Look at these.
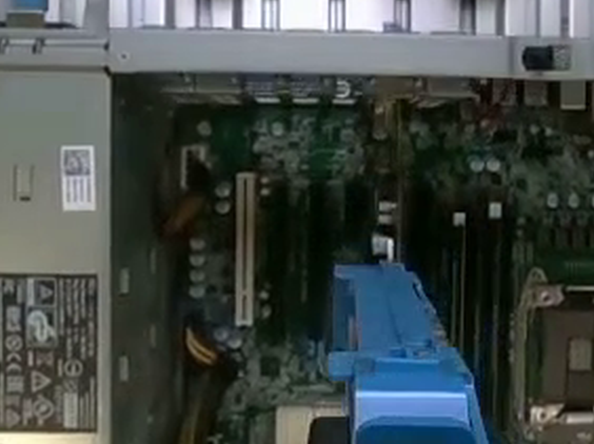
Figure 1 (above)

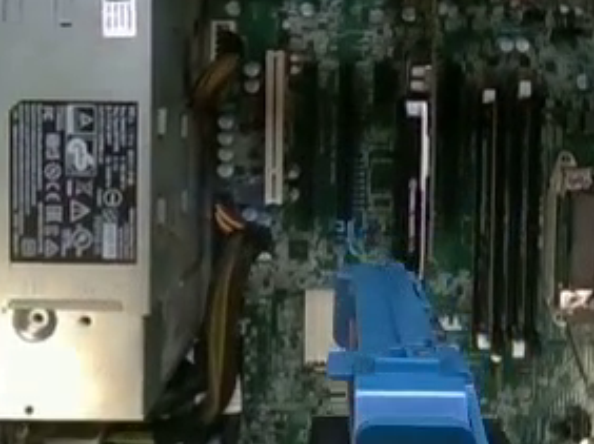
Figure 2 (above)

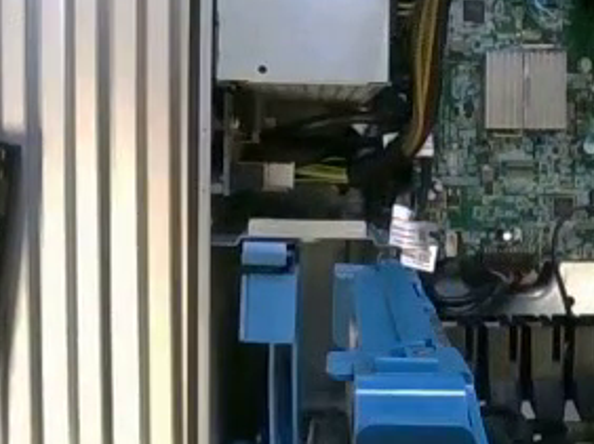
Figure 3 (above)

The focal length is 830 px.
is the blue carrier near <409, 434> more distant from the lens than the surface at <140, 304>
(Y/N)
N
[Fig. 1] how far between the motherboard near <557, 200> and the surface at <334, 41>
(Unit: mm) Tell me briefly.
Roughly 211 millimetres in a straight line.
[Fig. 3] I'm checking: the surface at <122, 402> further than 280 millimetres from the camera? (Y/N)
Y
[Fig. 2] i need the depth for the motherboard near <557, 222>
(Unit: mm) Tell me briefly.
479 millimetres or so.
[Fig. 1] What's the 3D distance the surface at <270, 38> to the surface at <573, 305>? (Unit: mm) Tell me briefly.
roughly 266 millimetres
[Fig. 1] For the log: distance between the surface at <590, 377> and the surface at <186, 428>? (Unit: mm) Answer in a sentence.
It comes to 240 millimetres.
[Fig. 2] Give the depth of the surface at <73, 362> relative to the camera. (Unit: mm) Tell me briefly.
Roughly 341 millimetres.
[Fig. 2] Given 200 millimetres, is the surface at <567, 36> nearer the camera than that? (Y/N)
N
